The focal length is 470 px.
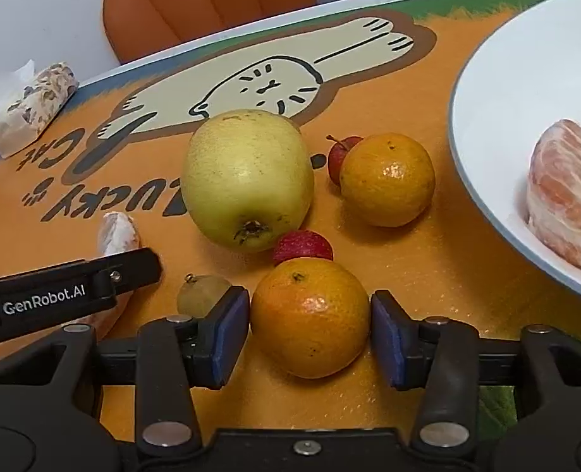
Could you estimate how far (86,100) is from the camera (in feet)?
1.847

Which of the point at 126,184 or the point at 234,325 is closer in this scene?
the point at 234,325

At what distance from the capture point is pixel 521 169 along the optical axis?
0.158 metres

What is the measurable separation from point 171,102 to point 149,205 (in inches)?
5.87

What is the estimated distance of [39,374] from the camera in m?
0.080

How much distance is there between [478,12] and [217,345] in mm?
308

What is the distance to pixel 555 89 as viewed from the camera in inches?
7.25

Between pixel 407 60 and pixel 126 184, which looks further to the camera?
pixel 126 184

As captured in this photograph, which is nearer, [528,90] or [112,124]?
[528,90]

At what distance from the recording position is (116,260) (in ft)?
0.626

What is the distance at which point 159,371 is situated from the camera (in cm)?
8.0

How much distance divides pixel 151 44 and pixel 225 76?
0.693 meters

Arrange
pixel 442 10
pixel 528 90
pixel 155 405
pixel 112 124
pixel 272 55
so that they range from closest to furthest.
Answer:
pixel 155 405, pixel 528 90, pixel 442 10, pixel 272 55, pixel 112 124

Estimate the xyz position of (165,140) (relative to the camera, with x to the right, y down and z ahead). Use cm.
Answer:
(-10.0, -7.4, 36.0)

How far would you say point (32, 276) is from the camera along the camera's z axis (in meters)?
0.143

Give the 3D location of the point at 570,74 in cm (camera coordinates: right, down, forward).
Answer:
(13.3, -7.4, 18.5)

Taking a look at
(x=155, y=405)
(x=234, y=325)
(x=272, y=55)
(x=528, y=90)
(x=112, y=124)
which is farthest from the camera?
(x=112, y=124)

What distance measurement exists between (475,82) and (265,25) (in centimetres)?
32.9

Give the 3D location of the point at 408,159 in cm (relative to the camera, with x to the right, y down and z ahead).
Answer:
(4.6, -2.9, 17.8)

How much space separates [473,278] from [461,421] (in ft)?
0.367

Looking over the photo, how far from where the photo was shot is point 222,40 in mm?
478

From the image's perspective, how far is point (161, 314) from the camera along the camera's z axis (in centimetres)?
22.4

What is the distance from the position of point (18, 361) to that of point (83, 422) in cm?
2.9
